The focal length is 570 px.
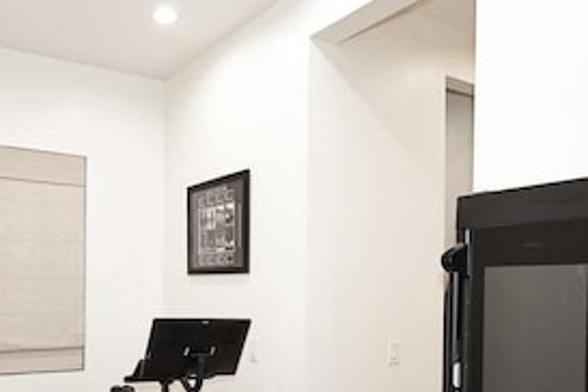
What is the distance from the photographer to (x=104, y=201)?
12.9ft

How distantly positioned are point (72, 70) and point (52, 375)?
2105 millimetres

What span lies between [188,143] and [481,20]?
2148 millimetres

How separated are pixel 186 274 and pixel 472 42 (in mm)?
2245

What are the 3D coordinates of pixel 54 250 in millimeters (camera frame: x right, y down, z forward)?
(-1612, 360, 3623)

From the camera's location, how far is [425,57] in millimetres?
3658

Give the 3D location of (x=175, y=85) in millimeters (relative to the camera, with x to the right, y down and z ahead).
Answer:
(-886, -778, 4246)

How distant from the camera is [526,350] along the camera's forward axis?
193 centimetres

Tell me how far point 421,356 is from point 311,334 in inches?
31.1

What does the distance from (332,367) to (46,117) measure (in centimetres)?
248

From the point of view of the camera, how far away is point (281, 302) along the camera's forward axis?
3.07 m

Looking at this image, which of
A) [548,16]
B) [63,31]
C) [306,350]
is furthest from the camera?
[63,31]

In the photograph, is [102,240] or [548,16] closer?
[548,16]

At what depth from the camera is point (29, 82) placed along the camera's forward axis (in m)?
3.71

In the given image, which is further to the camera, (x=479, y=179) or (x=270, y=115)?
(x=270, y=115)

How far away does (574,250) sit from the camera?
6.05 feet

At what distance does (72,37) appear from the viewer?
141 inches

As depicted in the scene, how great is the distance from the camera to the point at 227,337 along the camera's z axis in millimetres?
2762

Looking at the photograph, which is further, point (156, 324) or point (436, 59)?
point (436, 59)

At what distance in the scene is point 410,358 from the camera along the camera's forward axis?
329 cm

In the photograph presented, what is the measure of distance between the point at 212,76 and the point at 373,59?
1.04 m

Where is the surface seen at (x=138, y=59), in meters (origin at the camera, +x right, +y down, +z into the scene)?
(-1.08, -0.91, 3.97)

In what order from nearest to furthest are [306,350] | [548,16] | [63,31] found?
1. [548,16]
2. [306,350]
3. [63,31]
